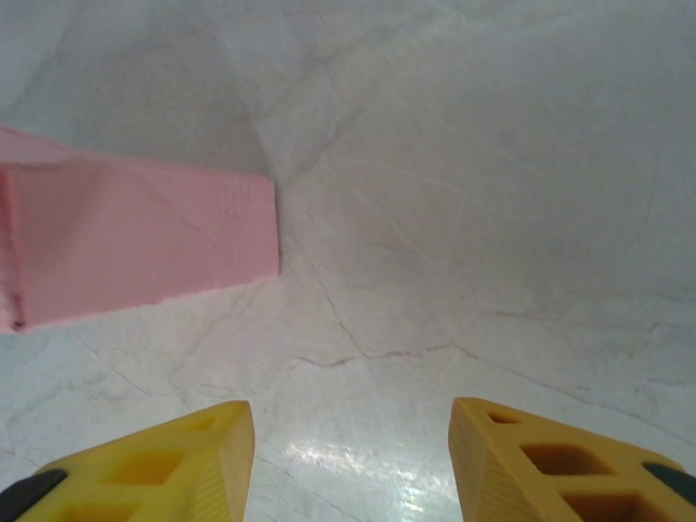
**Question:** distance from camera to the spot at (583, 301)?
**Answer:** around 13.6 centimetres

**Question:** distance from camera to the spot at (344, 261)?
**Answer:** around 17.1 centimetres

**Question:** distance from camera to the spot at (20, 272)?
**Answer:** around 9.2 centimetres

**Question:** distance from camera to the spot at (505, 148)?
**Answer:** around 14.5 centimetres

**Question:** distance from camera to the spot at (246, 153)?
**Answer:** around 19.1 centimetres

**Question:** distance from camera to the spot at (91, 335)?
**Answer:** around 23.7 centimetres

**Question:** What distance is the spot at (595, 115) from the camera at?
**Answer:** around 13.4 centimetres

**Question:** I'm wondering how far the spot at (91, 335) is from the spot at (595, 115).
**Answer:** around 25.8 centimetres

